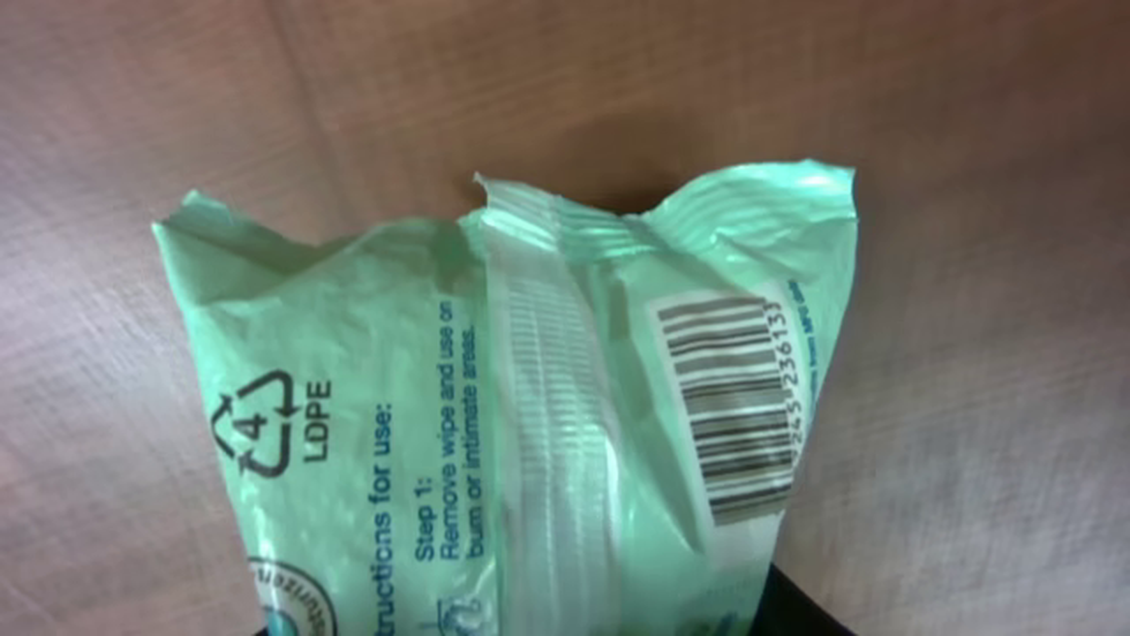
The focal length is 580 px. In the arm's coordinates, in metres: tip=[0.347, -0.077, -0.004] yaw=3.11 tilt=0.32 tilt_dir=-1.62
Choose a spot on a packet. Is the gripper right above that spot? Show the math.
Packet: pixel (512, 382)
Where the gripper would land: (558, 504)
Error right in the image ≈ -0.005 m
Error up in the image ≈ 0.030 m
Image right, in the arm's axes = (cos(yaw), sin(yaw)) = (cos(3.11), sin(3.11)) = (-1.000, 0.032)
Image up, in the arm's axes = (-sin(yaw), cos(yaw)) = (-0.032, -1.000)
Move = error right × image right + error up × image up = -0.005 × (-1.000, 0.032) + 0.030 × (-0.032, -1.000) = (0.004, -0.030) m
Target = tip + move = (0.347, -0.077) + (0.004, -0.030) = (0.351, -0.107) m
Length of the move = √(0.004² + (-0.030)²) = 0.030 m
Lined up (within 0.02 m)? 0.030 ≥ 0.02, so no
